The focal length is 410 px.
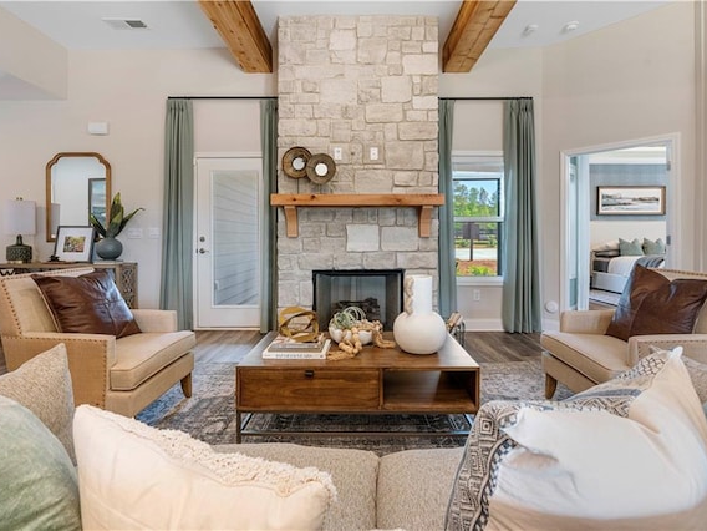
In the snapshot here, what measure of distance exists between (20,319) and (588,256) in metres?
5.20

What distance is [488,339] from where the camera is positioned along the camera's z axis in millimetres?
4283

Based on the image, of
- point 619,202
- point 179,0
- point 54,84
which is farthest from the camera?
point 619,202

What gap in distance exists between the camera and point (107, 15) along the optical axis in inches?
155

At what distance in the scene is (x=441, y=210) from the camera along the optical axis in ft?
14.9

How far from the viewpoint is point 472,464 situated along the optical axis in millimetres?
584

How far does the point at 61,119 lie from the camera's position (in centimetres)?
472

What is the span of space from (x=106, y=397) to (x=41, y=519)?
1.69m

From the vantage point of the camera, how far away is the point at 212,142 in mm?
4678

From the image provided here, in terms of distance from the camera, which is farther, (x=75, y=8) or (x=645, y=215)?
(x=645, y=215)

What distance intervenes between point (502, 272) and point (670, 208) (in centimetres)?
167

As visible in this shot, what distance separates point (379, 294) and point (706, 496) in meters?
3.68

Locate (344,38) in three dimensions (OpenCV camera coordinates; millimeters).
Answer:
(-89, -2200, 3975)

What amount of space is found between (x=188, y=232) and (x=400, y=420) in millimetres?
3351

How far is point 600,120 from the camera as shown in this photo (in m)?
4.15

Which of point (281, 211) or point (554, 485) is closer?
point (554, 485)

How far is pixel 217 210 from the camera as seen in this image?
476 cm

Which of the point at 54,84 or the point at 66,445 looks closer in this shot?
the point at 66,445

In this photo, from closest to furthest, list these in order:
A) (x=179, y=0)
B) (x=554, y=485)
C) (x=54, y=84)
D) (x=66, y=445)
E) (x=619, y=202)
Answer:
(x=554, y=485), (x=66, y=445), (x=179, y=0), (x=54, y=84), (x=619, y=202)

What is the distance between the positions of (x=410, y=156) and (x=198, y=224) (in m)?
2.51

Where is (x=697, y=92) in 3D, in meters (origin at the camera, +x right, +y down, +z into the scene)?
(2.99, -1.50, 3.52)

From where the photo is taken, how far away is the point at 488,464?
0.55 meters

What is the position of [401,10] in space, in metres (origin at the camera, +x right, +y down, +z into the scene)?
(0.46, -2.41, 3.88)
